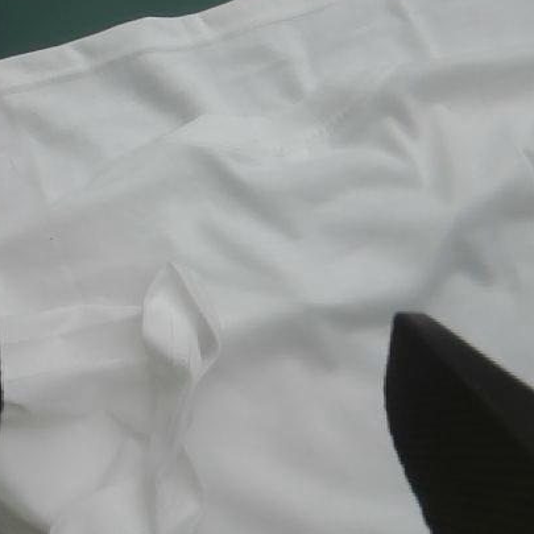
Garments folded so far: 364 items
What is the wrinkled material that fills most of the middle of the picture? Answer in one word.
Cloth

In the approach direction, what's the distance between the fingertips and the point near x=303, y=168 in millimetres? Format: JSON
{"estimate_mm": 245}

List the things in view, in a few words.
White fabric, dark green surface, black gripper fingers

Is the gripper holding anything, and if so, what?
The gripper doesn't appear to be holding anything, as its fingers are wide apart.

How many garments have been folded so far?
So far, 364 items have been folded.

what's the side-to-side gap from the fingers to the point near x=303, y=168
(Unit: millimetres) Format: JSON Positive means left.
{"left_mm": -63}

